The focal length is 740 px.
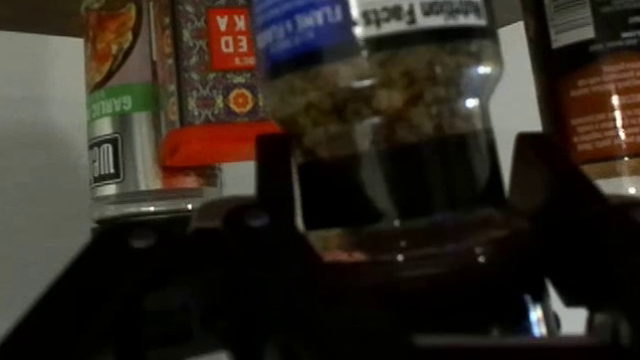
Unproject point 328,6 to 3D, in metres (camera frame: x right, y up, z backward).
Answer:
(0.001, 0.032, -0.135)

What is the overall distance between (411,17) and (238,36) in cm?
10.6

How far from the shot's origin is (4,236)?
424mm

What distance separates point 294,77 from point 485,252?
0.05 m

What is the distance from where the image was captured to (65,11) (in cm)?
31.5

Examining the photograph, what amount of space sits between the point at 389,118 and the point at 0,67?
364mm

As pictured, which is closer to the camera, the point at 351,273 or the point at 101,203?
the point at 351,273

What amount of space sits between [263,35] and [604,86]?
0.458 feet

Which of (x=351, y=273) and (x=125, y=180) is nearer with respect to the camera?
(x=351, y=273)

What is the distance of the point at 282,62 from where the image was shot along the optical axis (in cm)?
14.2

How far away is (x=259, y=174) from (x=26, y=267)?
331 millimetres

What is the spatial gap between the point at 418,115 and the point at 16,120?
1.188 feet

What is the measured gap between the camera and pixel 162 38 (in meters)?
0.23

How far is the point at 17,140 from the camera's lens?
435 millimetres

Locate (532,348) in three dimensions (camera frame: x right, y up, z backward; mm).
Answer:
(28, -22, -101)

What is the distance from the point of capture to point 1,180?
1.401 ft

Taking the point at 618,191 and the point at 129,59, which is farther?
the point at 129,59

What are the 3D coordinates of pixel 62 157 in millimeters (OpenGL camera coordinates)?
(-161, 14, -452)

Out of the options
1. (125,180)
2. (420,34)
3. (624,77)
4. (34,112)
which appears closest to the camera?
(420,34)

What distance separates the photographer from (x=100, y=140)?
0.904 ft

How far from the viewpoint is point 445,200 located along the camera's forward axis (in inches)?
5.42

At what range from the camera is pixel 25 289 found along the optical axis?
1.411ft

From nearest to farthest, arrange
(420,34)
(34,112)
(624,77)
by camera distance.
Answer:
(420,34), (624,77), (34,112)
